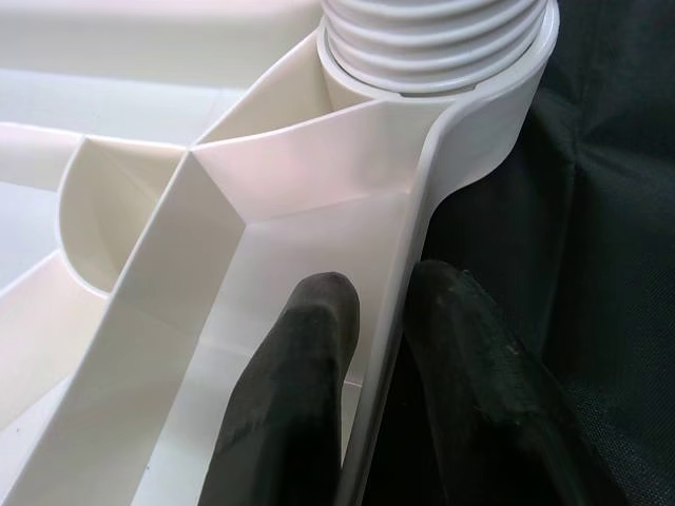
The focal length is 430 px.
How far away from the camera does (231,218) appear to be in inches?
5.79

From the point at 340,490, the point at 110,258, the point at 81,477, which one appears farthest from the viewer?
the point at 110,258

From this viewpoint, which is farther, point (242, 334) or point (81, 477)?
point (242, 334)

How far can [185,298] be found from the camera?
0.426 ft

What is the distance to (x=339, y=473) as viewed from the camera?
0.206 ft

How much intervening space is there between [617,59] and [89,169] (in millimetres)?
186

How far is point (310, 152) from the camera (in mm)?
119

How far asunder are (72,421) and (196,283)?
1.94 inches

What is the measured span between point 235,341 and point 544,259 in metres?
0.095

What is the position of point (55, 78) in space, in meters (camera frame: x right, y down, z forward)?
(-0.144, -0.088, 0.213)

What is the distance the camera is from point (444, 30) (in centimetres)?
8.7

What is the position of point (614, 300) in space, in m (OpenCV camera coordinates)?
(0.071, 0.013, 0.110)

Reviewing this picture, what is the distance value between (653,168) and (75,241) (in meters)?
0.176

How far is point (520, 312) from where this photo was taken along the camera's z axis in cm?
11.2

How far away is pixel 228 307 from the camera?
0.466 feet

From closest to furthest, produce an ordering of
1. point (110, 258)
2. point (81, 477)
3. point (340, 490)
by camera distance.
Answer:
point (340, 490), point (81, 477), point (110, 258)

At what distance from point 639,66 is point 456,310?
136mm

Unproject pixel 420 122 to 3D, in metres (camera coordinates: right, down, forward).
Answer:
(0.019, -0.032, 0.105)

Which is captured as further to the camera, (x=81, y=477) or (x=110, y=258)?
(x=110, y=258)

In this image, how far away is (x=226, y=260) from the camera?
14.7cm

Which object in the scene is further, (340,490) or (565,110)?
(565,110)

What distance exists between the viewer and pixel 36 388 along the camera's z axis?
0.468 feet

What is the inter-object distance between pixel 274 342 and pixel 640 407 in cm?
8.6
